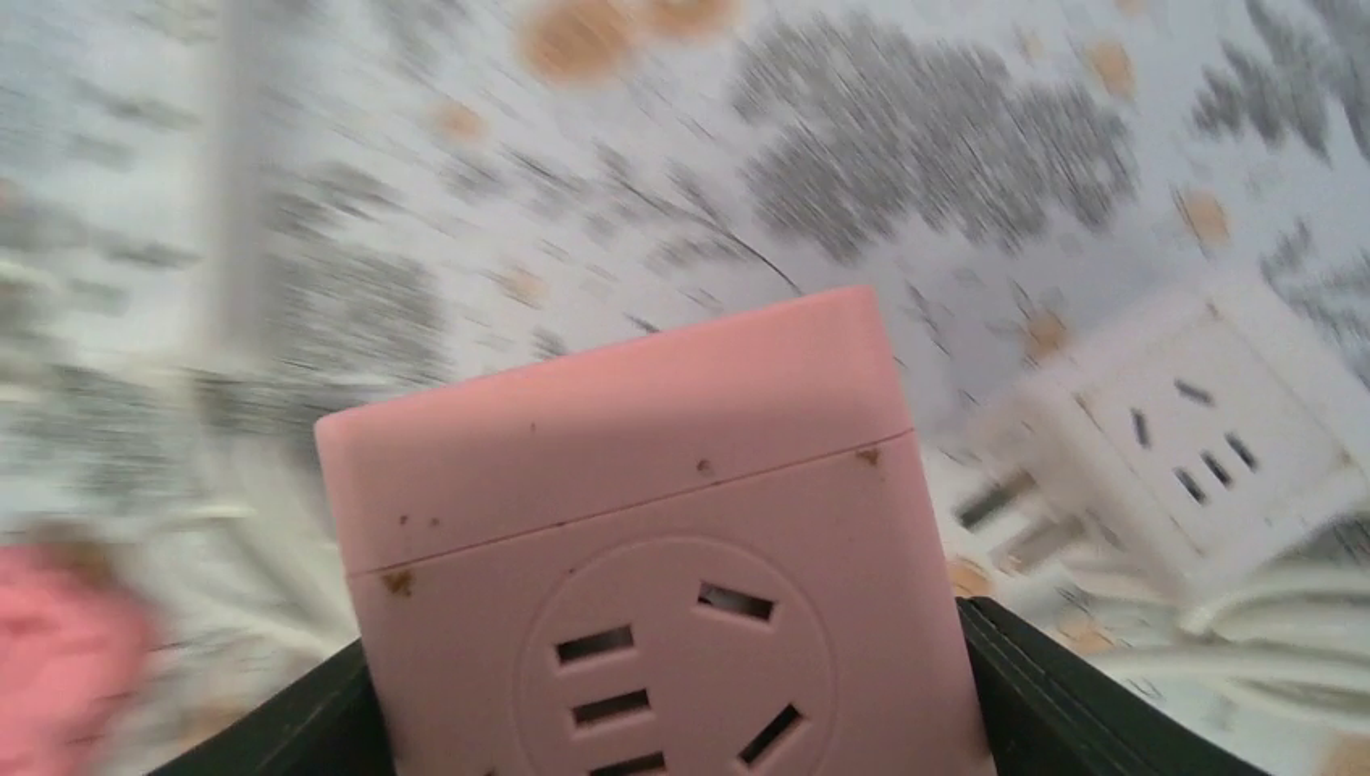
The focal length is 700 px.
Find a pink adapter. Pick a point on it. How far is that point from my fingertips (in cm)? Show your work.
Where the fingertips would meet: pixel (701, 641), depth ≈ 9.5 cm
Pink adapter: pixel (653, 602), depth ≈ 7.0 cm
Forward = object depth - fingertip depth = 7.0 - 9.5 = -2.5 cm
Right of the fingertips ≈ -0.5 cm
Down from the fingertips ≈ -1.3 cm
Total distance = sqrt(forward^2 + right^2 + down^2) = sqrt((-2.5)^2 + (-0.5)^2 + (-1.3)^2) = 2.9 cm
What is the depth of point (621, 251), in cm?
22.5
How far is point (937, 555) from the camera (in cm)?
7.4
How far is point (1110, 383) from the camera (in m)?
0.145
